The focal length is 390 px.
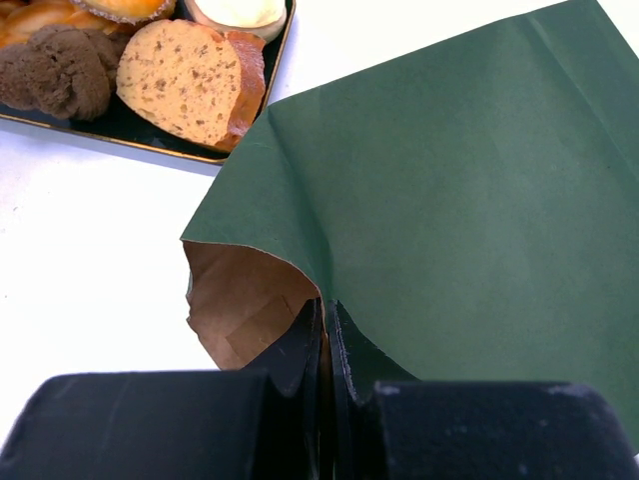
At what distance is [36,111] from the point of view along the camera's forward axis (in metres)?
0.317

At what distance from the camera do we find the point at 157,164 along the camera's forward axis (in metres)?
0.315

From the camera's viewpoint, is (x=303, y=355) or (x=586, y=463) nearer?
(x=586, y=463)

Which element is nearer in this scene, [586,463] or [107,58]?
[586,463]

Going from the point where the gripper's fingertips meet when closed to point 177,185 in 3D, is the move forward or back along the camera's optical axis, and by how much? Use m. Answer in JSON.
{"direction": "forward", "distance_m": 0.163}

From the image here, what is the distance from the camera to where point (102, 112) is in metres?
0.301

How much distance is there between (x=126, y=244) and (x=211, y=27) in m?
0.177

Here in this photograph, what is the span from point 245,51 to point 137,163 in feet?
0.410

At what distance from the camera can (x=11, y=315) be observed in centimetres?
28.4

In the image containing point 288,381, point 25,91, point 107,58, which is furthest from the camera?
point 107,58

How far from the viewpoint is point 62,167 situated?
1.025ft

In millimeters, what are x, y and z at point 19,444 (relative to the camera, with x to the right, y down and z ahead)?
(-24, 16, 31)

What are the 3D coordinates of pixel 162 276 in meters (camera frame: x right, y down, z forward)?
(-0.124, 0.023, 0.295)

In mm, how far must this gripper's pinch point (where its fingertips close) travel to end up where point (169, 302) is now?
184

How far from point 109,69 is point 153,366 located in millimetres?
224

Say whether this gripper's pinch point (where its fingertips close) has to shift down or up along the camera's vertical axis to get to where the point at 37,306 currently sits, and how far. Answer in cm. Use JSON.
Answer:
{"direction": "down", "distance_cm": 2.6}

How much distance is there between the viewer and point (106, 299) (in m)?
0.289

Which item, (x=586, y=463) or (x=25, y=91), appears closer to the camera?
(x=586, y=463)

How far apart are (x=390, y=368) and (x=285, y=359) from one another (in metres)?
0.024

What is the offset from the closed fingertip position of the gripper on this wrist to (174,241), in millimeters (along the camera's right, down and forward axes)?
(-117, -22, 152)

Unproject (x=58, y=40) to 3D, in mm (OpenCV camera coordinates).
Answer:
(-181, -138, 261)

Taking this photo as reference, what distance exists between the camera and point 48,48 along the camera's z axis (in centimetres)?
25.8

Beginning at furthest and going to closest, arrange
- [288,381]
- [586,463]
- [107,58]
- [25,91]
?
[107,58], [25,91], [288,381], [586,463]

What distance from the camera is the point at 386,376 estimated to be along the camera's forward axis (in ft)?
0.264

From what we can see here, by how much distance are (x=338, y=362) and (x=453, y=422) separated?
0.191 feet

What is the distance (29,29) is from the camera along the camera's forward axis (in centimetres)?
30.6
